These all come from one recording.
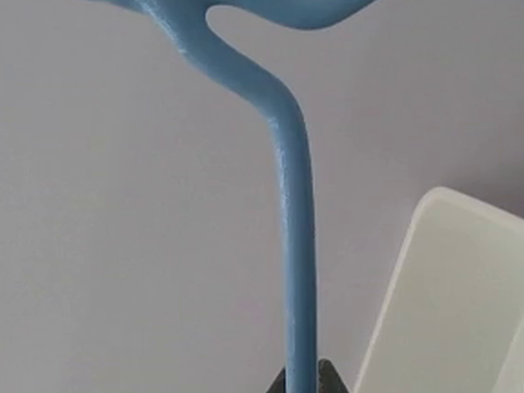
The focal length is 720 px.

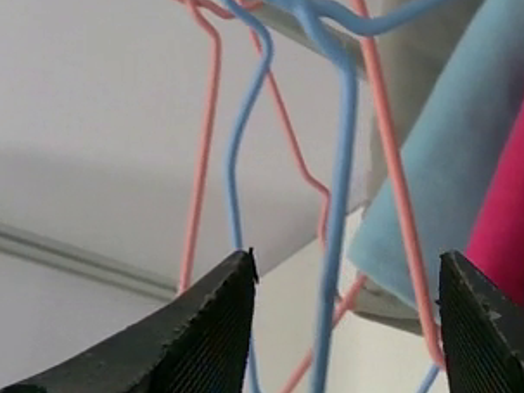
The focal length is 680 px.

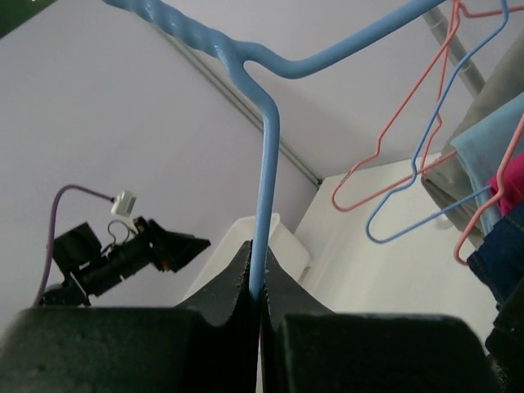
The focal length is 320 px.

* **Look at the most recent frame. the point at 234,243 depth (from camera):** 39.8 inches
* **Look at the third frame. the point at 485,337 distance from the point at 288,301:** 20.5 inches
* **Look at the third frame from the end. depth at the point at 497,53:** 26.0 inches
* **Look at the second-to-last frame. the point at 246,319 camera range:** 5.5 inches
